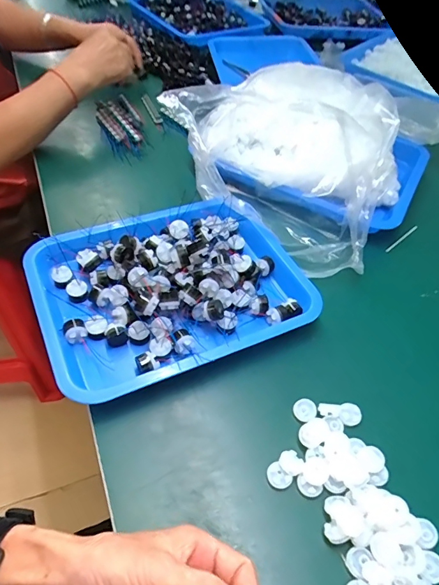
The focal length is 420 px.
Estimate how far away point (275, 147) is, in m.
0.519
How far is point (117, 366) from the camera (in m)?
0.436
